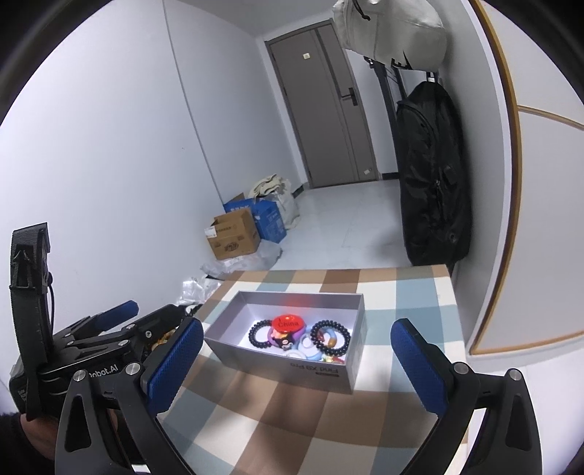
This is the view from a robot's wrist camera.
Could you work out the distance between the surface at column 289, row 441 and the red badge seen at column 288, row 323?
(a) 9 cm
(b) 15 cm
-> b
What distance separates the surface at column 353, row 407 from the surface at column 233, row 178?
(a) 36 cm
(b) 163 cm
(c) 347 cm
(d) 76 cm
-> b
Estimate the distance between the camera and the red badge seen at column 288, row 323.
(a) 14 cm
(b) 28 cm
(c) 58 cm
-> b
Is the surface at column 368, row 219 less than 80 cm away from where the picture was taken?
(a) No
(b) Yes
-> a
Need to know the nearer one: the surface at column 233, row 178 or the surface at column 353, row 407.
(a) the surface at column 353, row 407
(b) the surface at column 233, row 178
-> a
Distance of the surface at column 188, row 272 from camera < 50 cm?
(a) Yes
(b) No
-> b
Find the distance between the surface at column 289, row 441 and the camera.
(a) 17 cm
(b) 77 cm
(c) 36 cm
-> a
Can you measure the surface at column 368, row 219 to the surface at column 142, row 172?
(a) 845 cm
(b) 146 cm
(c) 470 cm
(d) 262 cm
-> b
